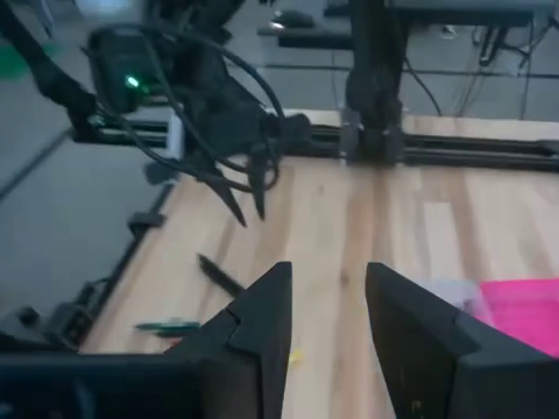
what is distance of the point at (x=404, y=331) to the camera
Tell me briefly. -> The distance from the camera to the point at (x=404, y=331) is 77mm.
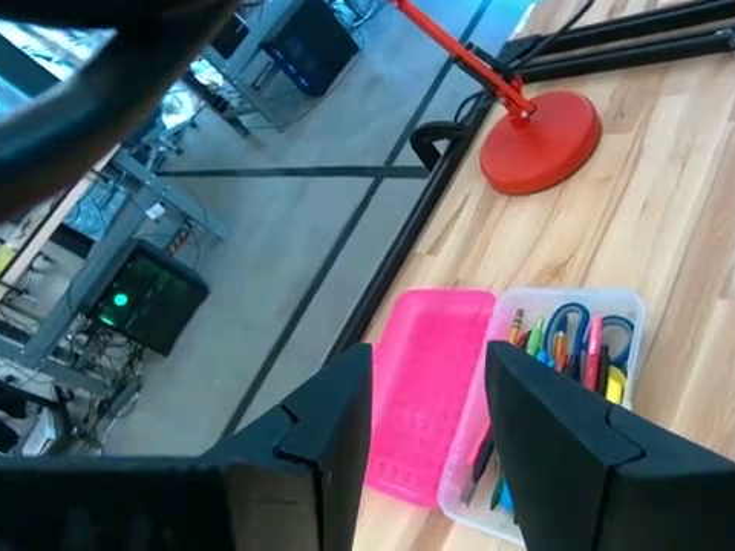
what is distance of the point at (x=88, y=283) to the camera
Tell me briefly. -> The distance from the camera to the point at (x=88, y=283) is 2788mm.
